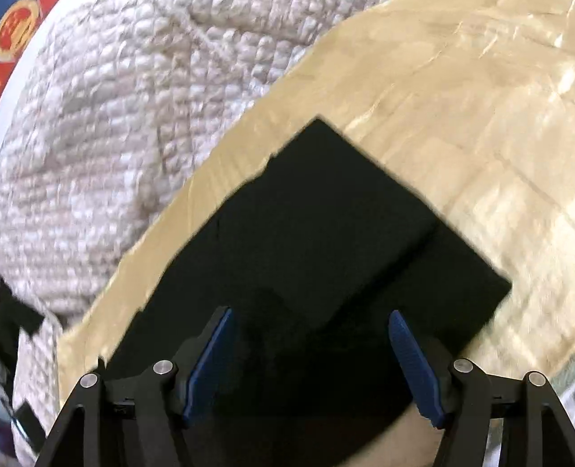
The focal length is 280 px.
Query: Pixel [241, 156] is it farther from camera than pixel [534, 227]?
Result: yes
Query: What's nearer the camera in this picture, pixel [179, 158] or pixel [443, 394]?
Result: pixel [443, 394]
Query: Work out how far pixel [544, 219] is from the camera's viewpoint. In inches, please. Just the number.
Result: 3.4
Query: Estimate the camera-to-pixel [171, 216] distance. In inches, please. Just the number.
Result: 16.6
